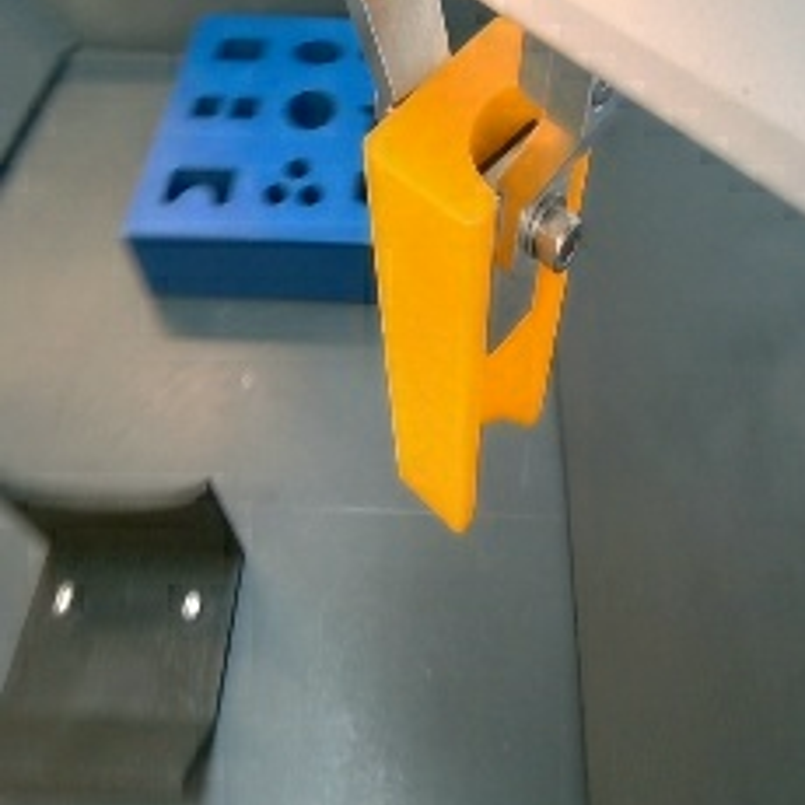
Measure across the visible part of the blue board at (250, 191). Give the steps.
True size: about 23.1 cm
Opposite edges: (250, 19), (250, 295)
Size in pixels = 295 - 19 = 276 px
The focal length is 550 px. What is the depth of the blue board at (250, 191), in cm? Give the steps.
Depth = focal length * true size / size in pixels = 550 * 23.1 / 276 = 46.0 cm
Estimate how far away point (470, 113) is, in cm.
11.8
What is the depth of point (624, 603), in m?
0.307
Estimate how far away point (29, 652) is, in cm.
30.9
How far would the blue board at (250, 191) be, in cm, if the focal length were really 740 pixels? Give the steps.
Depth = focal length * true size / size in pixels = 740 * 23.1 / 276 = 61.9 cm
